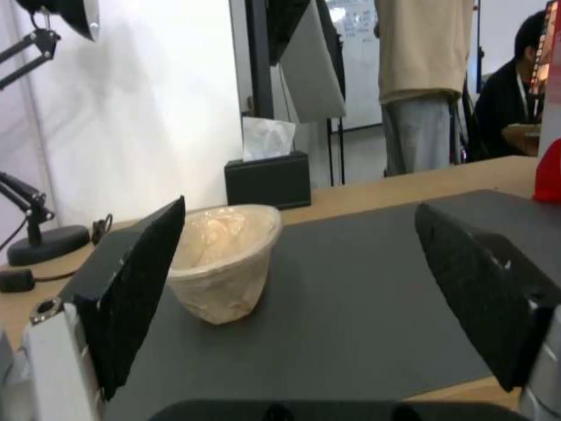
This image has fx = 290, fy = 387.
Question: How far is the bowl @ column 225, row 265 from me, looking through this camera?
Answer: 25.3 centimeters

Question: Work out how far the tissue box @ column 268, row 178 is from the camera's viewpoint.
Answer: 67.5 centimeters

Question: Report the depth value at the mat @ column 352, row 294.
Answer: 34.6 centimeters

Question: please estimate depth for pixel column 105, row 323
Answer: 7.9 centimeters

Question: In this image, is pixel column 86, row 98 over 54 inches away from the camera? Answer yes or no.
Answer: no

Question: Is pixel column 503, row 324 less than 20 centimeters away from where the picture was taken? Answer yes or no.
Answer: yes

